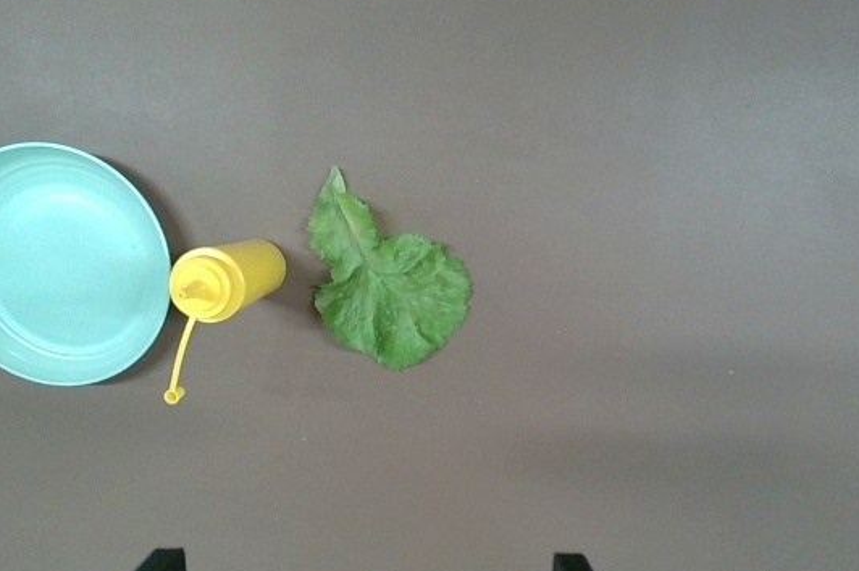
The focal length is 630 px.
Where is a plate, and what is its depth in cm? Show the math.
Pixel: (50, 263)
Edges: (50, 144), (50, 384)
Size in pixels = 384 − 144 = 240 px
True size ≈ 19.9 cm
Depth = focal length × true size / size in pixels = 630 × 19.9 / 240 = 52.2 cm
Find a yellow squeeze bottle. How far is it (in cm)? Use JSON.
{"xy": [215, 279], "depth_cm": 38.0}
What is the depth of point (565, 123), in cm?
49.7
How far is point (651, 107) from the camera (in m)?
0.49
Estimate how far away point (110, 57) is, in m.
0.49
